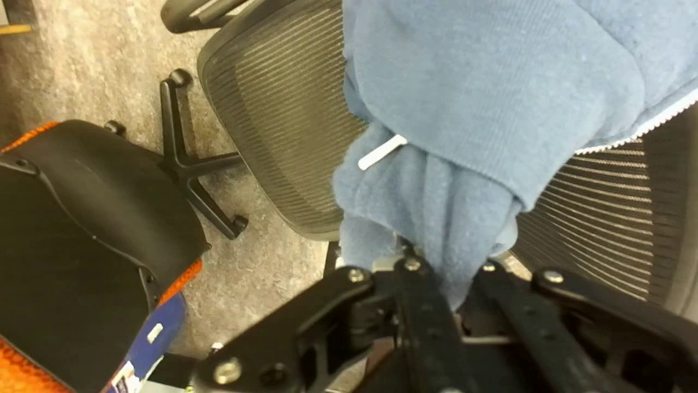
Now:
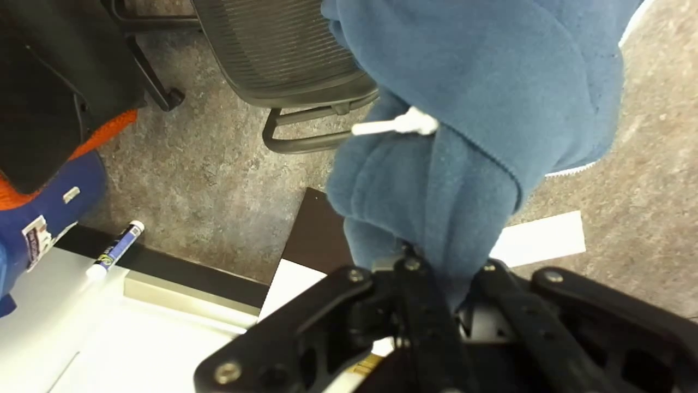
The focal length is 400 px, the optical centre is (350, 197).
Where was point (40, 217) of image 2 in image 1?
[127, 363]
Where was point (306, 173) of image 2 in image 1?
hidden
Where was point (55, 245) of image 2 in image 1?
[147, 380]
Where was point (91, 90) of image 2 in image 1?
[155, 259]
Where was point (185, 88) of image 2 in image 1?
[248, 213]
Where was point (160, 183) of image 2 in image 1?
[235, 305]
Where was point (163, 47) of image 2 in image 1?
[224, 180]
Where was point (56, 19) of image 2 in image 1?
[119, 201]
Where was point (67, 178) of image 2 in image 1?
[150, 317]
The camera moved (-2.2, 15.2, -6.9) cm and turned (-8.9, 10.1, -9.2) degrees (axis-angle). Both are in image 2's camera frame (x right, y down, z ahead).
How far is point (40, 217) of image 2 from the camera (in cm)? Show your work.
Same point in image 1: (127, 363)
Lens distortion: small
Corrected for the turn = (127, 363) rotated by (8.9, -10.1, 9.2) degrees = (16, 265)
Disparity in y = 265 − 217 = 48 px
Pixels from centre = 265 − 197 = 68 px
Depth = (focal length × move down − pixels from centre × move ahead) ÷ disparity = (400 × 15.2 − 68 × (-6.9)) ÷ 48 = (6080 − (-469.2)) ÷ 48 = 6549.2 ÷ 48 = 136.4 cm
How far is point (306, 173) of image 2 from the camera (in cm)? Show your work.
Same point in image 1: hidden, so can't triangulate
Depth by eye ≈ 162.6 cm
